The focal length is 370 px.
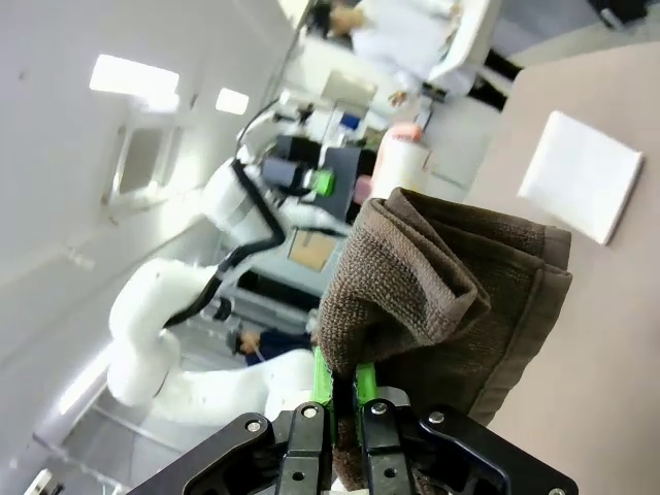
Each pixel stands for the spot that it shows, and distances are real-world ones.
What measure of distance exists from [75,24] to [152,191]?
5.790ft

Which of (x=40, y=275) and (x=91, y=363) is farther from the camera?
(x=91, y=363)

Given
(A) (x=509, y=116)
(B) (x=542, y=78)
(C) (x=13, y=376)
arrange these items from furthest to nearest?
(C) (x=13, y=376) → (A) (x=509, y=116) → (B) (x=542, y=78)

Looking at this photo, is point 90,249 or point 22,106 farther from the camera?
point 90,249

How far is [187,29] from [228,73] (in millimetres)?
1106

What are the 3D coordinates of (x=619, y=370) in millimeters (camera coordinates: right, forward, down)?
(252, 248, 101)

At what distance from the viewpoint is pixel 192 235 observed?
4.31 metres

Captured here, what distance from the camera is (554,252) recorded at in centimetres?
13.5

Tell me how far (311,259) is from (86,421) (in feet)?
7.78

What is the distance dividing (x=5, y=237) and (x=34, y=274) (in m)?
0.40

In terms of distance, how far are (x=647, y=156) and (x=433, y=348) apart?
0.35 metres

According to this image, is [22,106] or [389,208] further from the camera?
[22,106]

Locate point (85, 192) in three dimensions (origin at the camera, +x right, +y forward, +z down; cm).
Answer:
(-156.7, 204.0, -39.9)

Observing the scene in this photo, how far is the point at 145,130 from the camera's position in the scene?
2.49 metres

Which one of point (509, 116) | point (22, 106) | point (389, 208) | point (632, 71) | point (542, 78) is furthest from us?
point (22, 106)

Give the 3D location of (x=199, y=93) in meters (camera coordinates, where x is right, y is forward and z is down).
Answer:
(-1.183, 3.072, -1.461)

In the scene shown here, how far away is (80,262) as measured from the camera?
2075mm

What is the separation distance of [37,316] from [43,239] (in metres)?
0.51

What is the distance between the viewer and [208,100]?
333.3 cm

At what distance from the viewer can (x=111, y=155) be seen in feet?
7.19

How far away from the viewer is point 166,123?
9.001ft

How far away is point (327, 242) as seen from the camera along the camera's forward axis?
9.740 feet

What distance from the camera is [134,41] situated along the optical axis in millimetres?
1866
